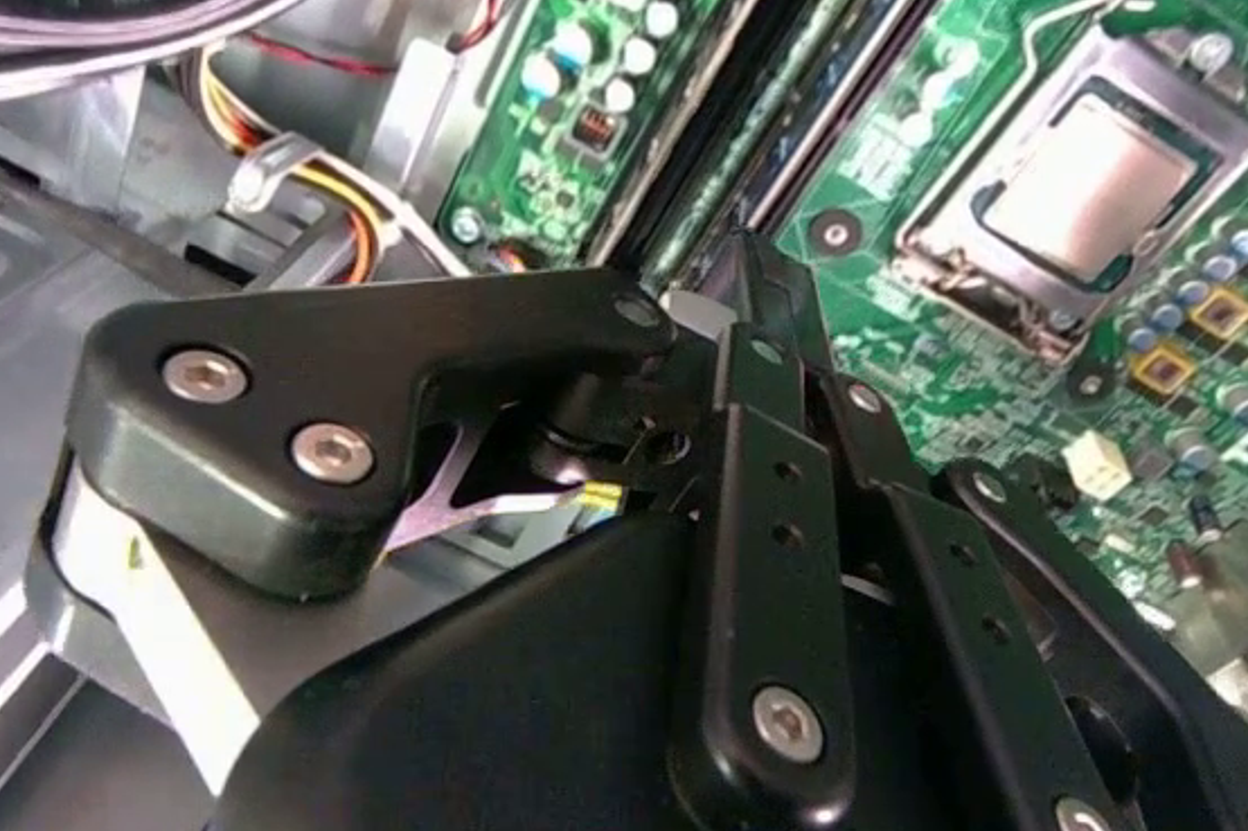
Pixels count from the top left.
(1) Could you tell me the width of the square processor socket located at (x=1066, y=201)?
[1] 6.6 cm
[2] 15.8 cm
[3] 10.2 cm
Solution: [1]
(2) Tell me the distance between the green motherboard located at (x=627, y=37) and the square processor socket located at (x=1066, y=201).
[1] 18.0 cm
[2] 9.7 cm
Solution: [2]
